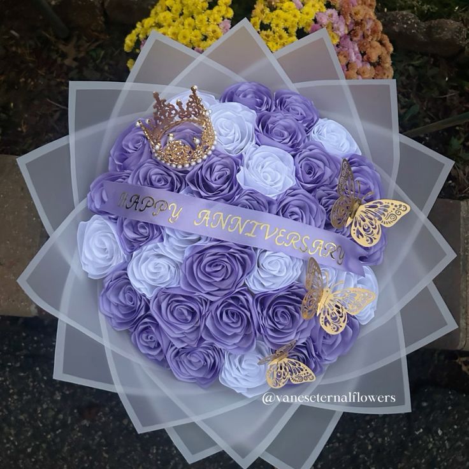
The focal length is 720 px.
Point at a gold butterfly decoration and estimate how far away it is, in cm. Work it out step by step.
Position in the image: (362, 211)
Opposite edges: (337, 188), (388, 227)
Size in the image = sqrt((388 - 337)^2 + (227 - 188)^2) = 64 px
True size: about 5.9 cm
Distance from the camera = focal length * true size / size in the image = 720 * 5.9 / 64 = 66.4 cm
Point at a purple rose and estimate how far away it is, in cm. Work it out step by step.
Position in the image: (216, 268)
Opposite edges: (180, 278), (255, 257)
Size in the image = sqrt((255 - 180)^2 + (278 - 257)^2) = 78 px
True size: about 6.7 cm
Distance from the camera = focal length * true size / size in the image = 720 * 6.7 / 78 = 61.8 cm
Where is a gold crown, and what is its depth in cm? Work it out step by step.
Position in the image: (174, 120)
Opposite edges: (157, 92), (195, 164)
Size in the image = sqrt((195 - 157)^2 + (164 - 92)^2) = 81 px
True size: about 7.4 cm
Distance from the camera = focal length * true size / size in the image = 720 * 7.4 / 81 = 65.8 cm
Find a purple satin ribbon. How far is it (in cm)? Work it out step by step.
Position in the image: (232, 225)
Opposite edges: (106, 192), (362, 253)
Size in the image = sqrt((362 - 106)^2 + (253 - 192)^2) = 263 px
True size: about 23.3 cm
Distance from the camera = focal length * true size / size in the image = 720 * 23.3 / 263 = 63.8 cm
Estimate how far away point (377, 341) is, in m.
0.722
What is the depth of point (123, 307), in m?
0.674
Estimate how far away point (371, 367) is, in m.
0.718
